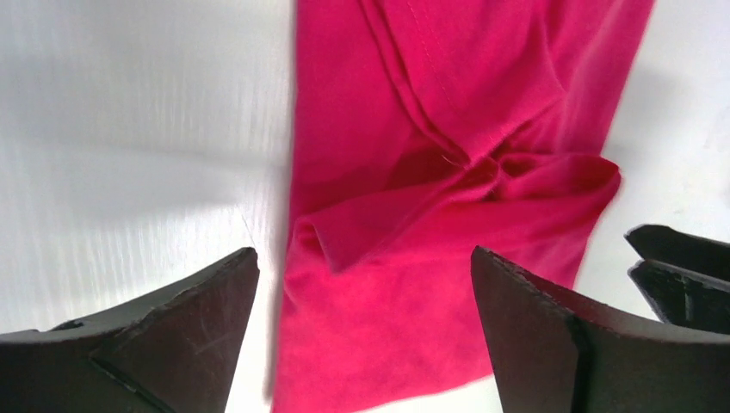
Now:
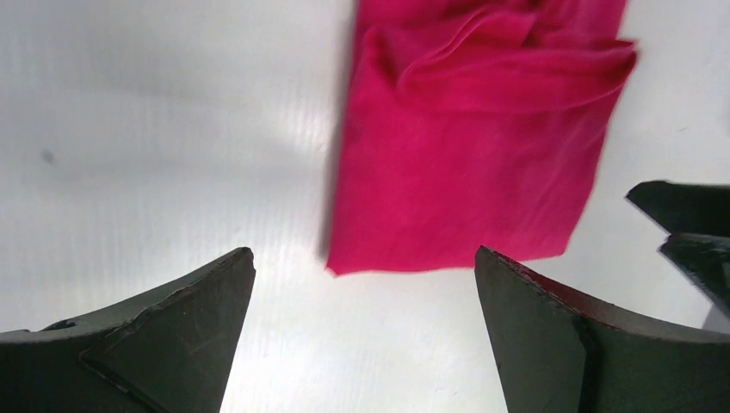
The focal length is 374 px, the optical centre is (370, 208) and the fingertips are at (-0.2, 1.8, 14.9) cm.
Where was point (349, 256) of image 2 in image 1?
[294, 410]
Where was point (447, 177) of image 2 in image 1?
[401, 321]
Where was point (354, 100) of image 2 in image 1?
[288, 275]
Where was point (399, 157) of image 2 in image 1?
[345, 315]
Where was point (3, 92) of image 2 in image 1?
out of view
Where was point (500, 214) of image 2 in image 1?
[463, 343]
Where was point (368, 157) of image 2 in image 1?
[309, 322]
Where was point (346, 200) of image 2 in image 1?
[287, 363]
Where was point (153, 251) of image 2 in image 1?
out of view
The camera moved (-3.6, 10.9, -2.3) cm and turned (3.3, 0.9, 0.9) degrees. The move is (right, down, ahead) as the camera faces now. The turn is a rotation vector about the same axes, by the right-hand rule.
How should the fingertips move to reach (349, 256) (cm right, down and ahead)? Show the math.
Match in image 1: (294, 410)
Lens distortion: small
Without the rotation = (294, 410) rotated by (-3.3, -0.9, -0.9) degrees = (289, 441)
Parallax in y = 441 - 256 = 185 px
Pixels from centre = 441 - 208 = 233 px
Depth = (focal length * move down - pixels from centre * move ahead) / parallax = (374 * 10.9 - 233 * (-2.3)) / 185 = (4076.6 - (-535.9)) / 185 = 4612.5 / 185 = 24.9 cm
Right of the camera = (x - centre x) * depth / focal length = (349 - 370) * 24.9 / 374 = -1.4 cm
Down from the camera = (y - centre y) * depth / focal length = (256 - 208) * 24.9 / 374 = 3.2 cm
From the fingertips = (right, down, depth) - fingertips = (-1.4, 3.2, 24.9) - (-0.2, 1.8, 14.9) = (-1.2, 1.4, 10.0) cm
Between the fingers? no
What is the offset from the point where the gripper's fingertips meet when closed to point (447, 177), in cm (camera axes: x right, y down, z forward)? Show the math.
Match in image 1: (401, 321)
Lens distortion: small
Without the rotation = (401, 321) rotated by (-3.3, -0.9, -0.9) degrees = (398, 344)
Parallax in y = 344 - 177 = 167 px
Pixels from centre = 344 - 208 = 136 px
Depth = (focal length * move down - pixels from centre * move ahead) / parallax = (374 * 10.9 - 136 * (-2.3)) / 167 = (4076.6 - (-312.8)) / 167 = 4389.4 / 167 = 26.3 cm
Right of the camera = (x - centre x) * depth / focal length = (447 - 370) * 26.3 / 374 = 5.4 cm
Down from the camera = (y - centre y) * depth / focal length = (177 - 208) * 26.3 / 374 = -2.2 cm
From the fingertips = (right, down, depth) - fingertips = (5.4, -2.2, 26.3) - (-0.2, 1.8, 14.9) = (5.6, -4.0, 11.4) cm
Between the fingers? no
